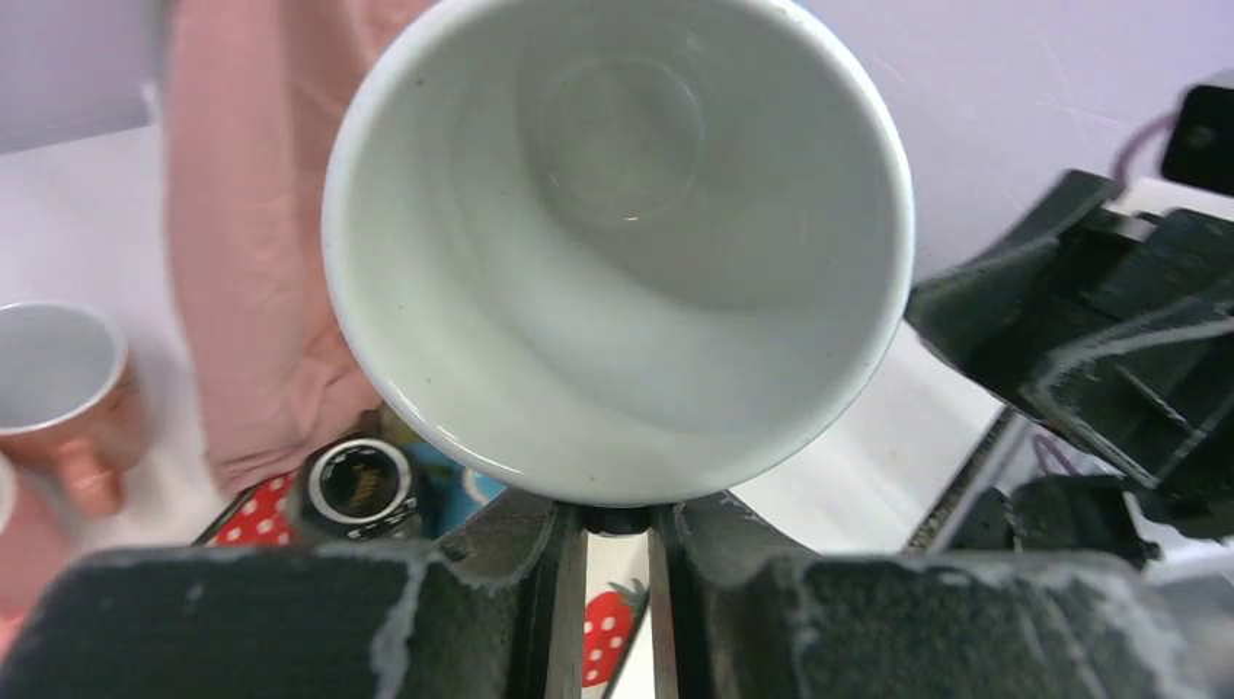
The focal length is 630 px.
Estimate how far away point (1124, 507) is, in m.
0.428
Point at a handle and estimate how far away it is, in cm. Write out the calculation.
Position in the image: (88, 479)
Edges: (61, 446), (114, 512)
Size in the image = √((114 − 61)² + (512 − 446)²) = 85 px
Physical size ≈ 4.2 cm
Depth = focal length × physical size ÷ size in the image = 630 × 4.2 ÷ 85 = 31.1 cm
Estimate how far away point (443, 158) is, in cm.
9.2
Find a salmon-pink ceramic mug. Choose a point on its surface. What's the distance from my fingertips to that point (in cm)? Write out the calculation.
Where the fingertips would meet: pixel (618, 430), depth ≈ 14.9 cm
Salmon-pink ceramic mug: pixel (74, 421), depth ≈ 31.4 cm
Ahead = object depth − fingertip depth = 31.4 − 14.9 = 16.5 cm
Right of the fingertips ≈ -27.7 cm
Down from the fingertips ≈ 1.7 cm
Distance = √(ahead² + right² + down²) = √(16.5² + (-27.7)² + 1.7²) = 32.3 cm
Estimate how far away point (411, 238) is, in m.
0.086
